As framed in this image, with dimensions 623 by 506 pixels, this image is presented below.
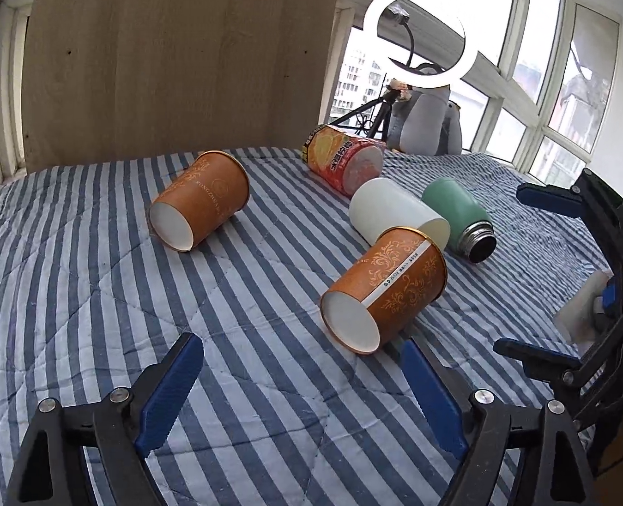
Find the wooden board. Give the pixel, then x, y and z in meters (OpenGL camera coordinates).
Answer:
(177,48), at (-0.198, 0.308, -0.309)

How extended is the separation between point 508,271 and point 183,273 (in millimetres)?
406

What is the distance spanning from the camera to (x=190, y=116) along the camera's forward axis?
384 millimetres

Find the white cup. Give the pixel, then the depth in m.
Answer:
[396,214], 0.251 m

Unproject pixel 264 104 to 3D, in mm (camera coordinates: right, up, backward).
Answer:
(-79, 257, -441)

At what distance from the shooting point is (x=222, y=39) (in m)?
0.337

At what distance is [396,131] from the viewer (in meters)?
0.685

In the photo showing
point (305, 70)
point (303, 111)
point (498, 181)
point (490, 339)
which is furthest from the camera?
point (498, 181)

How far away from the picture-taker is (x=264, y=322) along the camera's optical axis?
19.4cm

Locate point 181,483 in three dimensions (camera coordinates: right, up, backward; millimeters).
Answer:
(-64, -116, -96)

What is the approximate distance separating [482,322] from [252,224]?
0.255 meters

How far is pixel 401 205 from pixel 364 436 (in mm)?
197

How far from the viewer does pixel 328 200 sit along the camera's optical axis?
0.361 m

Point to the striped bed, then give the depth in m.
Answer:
(70, 293), 0.160 m

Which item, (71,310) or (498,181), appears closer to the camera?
(71,310)

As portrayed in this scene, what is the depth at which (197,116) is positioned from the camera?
1.280ft

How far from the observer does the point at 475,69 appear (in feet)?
2.351

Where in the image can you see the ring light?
(417, 39)

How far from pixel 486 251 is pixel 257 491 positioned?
34.0cm

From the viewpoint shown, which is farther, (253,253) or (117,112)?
(117,112)

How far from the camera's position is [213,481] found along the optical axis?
0.103m
